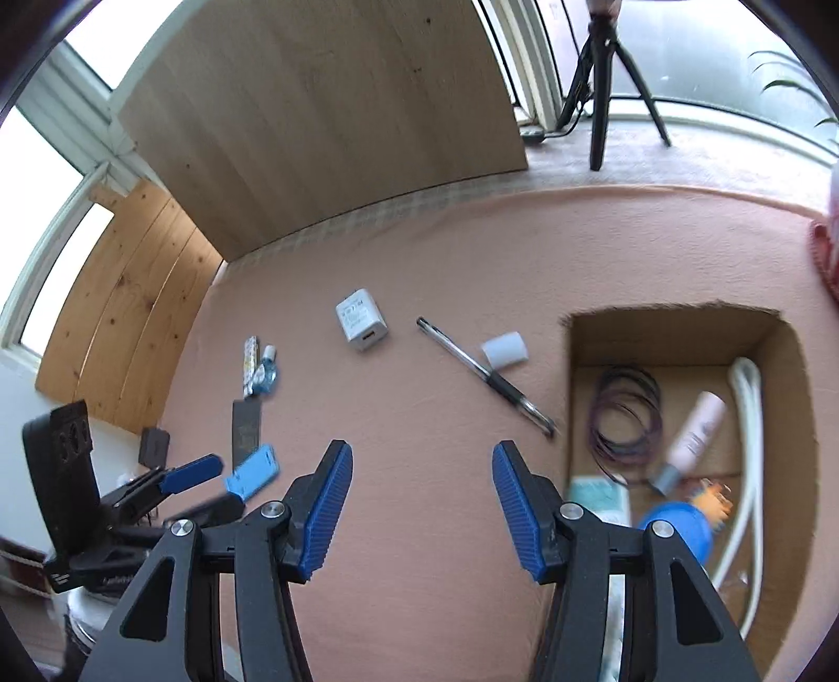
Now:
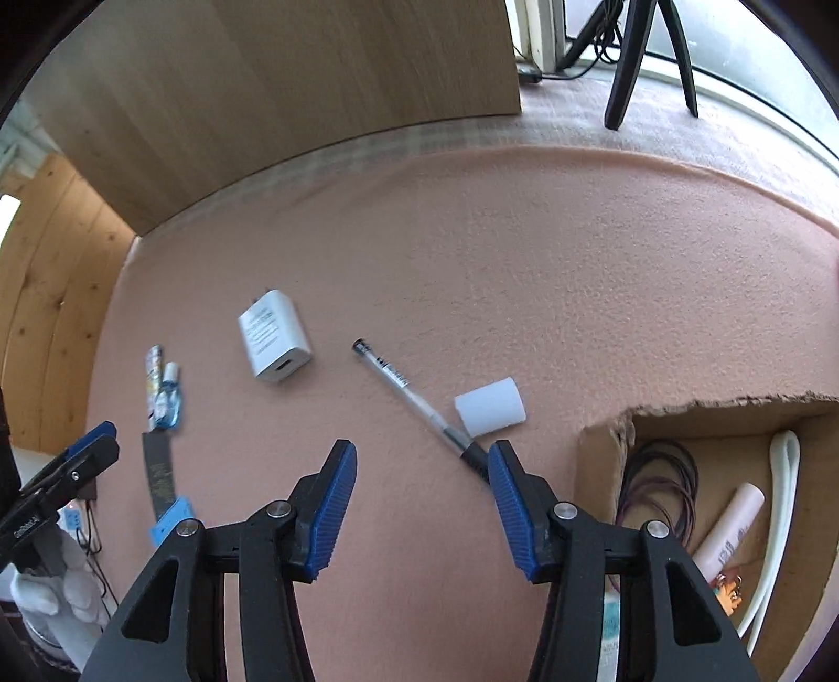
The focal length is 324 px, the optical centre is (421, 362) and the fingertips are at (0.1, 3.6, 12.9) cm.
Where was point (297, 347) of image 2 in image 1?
[379, 321]
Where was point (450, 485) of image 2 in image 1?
[480, 403]
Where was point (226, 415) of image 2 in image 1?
[317, 377]
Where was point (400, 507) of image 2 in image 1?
[446, 422]
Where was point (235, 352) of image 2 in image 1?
[330, 331]
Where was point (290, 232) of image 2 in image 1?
[368, 257]
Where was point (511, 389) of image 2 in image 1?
[517, 339]
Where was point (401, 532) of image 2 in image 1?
[445, 441]
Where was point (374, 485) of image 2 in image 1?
[427, 409]
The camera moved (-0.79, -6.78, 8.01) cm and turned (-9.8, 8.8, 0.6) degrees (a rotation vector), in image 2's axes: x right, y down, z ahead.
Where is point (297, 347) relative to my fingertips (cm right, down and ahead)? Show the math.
In image 1: (379, 321)
Lens distortion: small
Corrected for the turn = (379, 321) rotated by (9.8, -8.8, -0.6) degrees = (323, 261)
Parallax in y = 261 - 347 = -86 px
Pixels from centre = 261 - 362 = -101 px
Depth = (focal length * move down - pixels from centre * move ahead) / parallax = (324 * (-6.78) - (-101) * 8.01) / (-86) = (-2196.72 - (-809.01)) / (-86) = -1387.71 / (-86) = 16.1 cm
Right of the camera ≈ -6.6 cm
Down from the camera ≈ -0.8 cm
Offset = (right, down, depth) - fingertips = (-6.6, -0.8, 16.1) - (0.1, 3.6, 12.9) = (-6.7, -4.4, 3.2) cm
Is that point where the fingertips would close? no
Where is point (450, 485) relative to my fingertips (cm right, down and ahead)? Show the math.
In image 1: (480, 403)
Lens distortion: small
Corrected for the turn = (480, 403) rotated by (9.8, -8.8, -0.6) degrees = (429, 347)
Parallax in y = 347 - 485 = -138 px
Pixels from centre = 347 - 362 = -15 px
Depth = (focal length * move down - pixels from centre * move ahead) / parallax = (324 * (-6.78) - (-15) * 8.01) / (-138) = (-2196.72 - (-120.15)) / (-138) = -2076.57 / (-138) = 15.0 cm
Right of the camera ≈ 1.4 cm
Down from the camera ≈ 6.1 cm
Offset = (right, down, depth) - fingertips = (1.4, 6.1, 15.0) - (0.1, 3.6, 12.9) = (1.3, 2.5, 2.1) cm
Is that point where the fingertips would close? no
